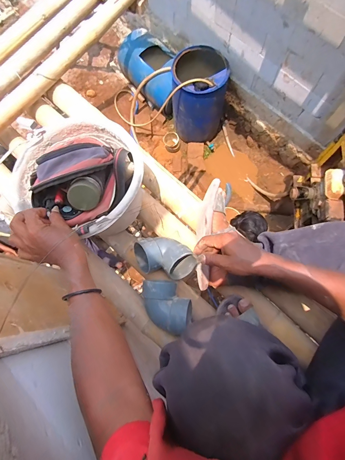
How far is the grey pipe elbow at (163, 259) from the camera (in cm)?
65.0
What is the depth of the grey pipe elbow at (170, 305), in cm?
61.2
